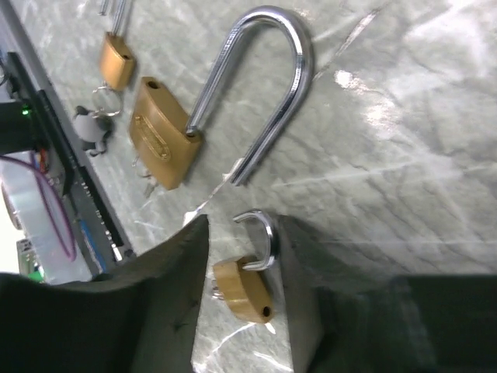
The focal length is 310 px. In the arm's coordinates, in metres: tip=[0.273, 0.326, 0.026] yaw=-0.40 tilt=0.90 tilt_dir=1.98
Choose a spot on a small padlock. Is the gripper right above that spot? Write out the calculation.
Small padlock: pixel (242, 287)
Where the gripper would land: (260, 215)
Error right in the picture ≈ -0.001 m
Error up in the picture ≈ -0.038 m
Picture right, in the arm's axes = (cos(yaw), sin(yaw)) = (cos(-0.40), sin(-0.40)) = (0.921, -0.389)
Picture up, in the arm's axes = (-sin(yaw), cos(yaw)) = (0.389, 0.921)
Move = error right × picture right + error up × picture up = -0.001 × (0.921, -0.389) + (-0.038) × (0.389, 0.921) = (-0.016, -0.035) m
Goal = tip + move = (0.273, 0.326) + (-0.016, -0.035) = (0.257, 0.291) m
Length of the move = √((-0.016)² + (-0.035)²) = 0.038 m
Lined up (within 0.02 m)? 0.038 ≥ 0.02, so no
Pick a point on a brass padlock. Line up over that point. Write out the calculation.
Brass padlock: pixel (166, 151)
Where the gripper would land: (260, 215)
Error right in the picture ≈ -0.061 m
Error up in the picture ≈ 0.029 m
Picture right, in the arm's axes = (cos(yaw), sin(yaw)) = (cos(-0.40), sin(-0.40)) = (0.921, -0.389)
Picture up, in the arm's axes = (-sin(yaw), cos(yaw)) = (0.389, 0.921)
Move = error right × picture right + error up × picture up = -0.061 × (0.921, -0.389) + 0.029 × (0.389, 0.921) = (-0.045, 0.050) m
Goal = tip + move = (0.273, 0.326) + (-0.045, 0.050) = (0.228, 0.376) m
Length of the move = √((-0.045)² + 0.050²) = 0.067 m
Lined up before the move (within 0.02 m)? 0.067 ≥ 0.02, so no
